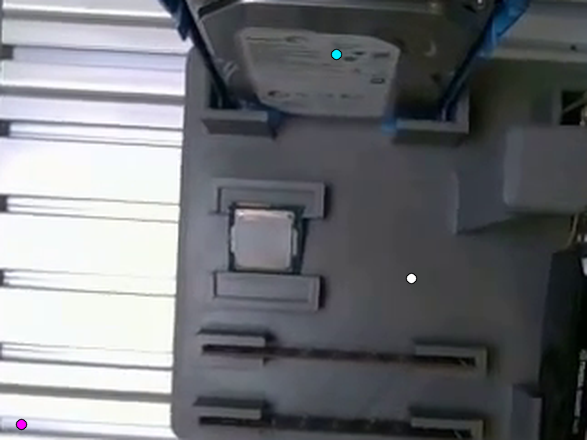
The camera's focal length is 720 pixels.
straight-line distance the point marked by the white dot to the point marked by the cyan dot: 13.7 centimetres
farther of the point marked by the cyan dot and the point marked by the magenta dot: The point marked by the magenta dot
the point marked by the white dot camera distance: 36.7 centimetres
